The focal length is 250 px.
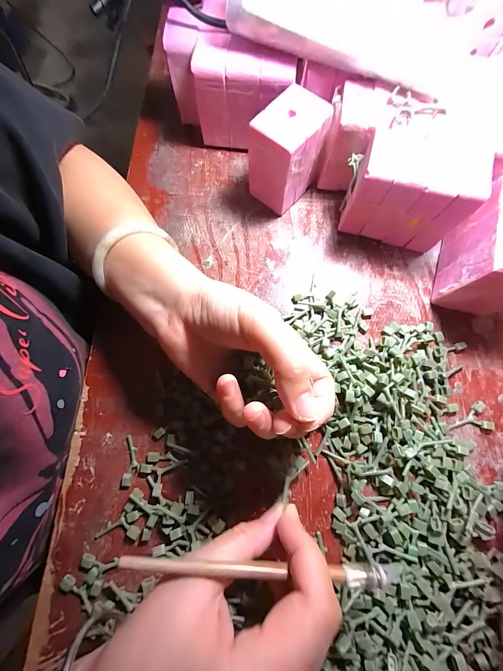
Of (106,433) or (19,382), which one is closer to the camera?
(19,382)

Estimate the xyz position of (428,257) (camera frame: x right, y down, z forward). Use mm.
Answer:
(173, -75, 249)

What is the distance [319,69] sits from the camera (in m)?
0.21

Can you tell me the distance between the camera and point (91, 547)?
0.629 feet

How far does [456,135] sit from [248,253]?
26.9 cm

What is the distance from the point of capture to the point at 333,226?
261 mm

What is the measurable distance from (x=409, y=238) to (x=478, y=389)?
0.479ft

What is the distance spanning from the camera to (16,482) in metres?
0.15

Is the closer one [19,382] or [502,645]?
[19,382]

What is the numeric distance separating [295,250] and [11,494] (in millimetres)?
288

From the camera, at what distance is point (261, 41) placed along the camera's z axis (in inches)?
8.43

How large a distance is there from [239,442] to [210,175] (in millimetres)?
276

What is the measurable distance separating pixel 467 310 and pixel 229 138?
290mm

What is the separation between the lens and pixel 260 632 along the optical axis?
0.10 meters

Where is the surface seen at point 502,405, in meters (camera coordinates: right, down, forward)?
(0.213, 0.060, 0.214)

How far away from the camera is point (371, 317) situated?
0.769ft

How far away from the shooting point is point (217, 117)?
9.99 inches

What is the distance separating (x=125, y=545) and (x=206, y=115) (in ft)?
1.28

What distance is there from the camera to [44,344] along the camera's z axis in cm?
16.6

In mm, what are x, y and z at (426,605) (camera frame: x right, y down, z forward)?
(121, 187, 169)
